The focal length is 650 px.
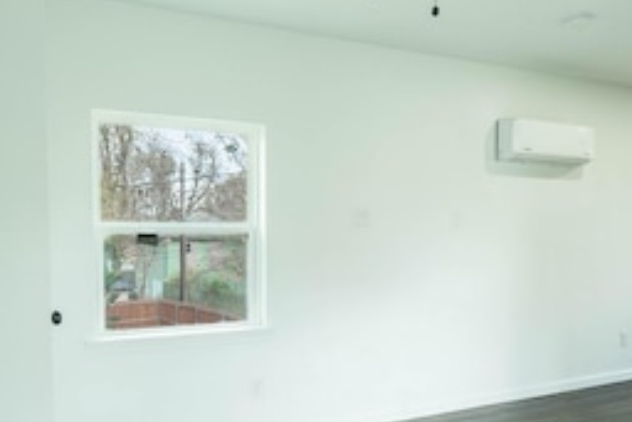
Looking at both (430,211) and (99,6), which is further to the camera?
(430,211)

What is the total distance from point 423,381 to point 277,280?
1.29 meters

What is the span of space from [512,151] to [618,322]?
6.18 feet

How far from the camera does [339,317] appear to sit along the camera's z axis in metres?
4.06

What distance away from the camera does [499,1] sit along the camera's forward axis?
11.0 ft

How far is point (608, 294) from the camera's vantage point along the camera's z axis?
16.6 ft

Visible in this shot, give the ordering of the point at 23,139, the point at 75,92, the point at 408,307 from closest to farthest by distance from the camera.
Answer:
the point at 23,139
the point at 75,92
the point at 408,307

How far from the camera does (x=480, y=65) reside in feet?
15.0

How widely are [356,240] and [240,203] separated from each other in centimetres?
76

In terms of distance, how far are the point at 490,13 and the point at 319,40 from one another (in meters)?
1.05

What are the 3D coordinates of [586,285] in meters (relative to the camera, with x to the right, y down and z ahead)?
(2.19, 0.60, 4.94)

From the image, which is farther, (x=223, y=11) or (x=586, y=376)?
(x=586, y=376)

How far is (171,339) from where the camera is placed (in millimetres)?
3642

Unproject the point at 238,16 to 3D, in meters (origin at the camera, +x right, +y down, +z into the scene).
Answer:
(-0.39, -1.06, 3.75)

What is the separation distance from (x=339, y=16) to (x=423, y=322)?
2.02m

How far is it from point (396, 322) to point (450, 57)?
184 centimetres

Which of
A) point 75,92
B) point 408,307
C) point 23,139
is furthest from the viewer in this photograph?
point 408,307

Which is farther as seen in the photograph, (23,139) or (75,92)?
(75,92)

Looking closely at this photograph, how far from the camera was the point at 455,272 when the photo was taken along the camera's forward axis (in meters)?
4.42

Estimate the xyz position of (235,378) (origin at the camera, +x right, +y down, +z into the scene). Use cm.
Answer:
(-44, 98, 378)

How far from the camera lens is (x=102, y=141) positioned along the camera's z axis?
3643 millimetres

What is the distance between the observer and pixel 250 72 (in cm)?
388

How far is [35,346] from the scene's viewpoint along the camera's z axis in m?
2.45
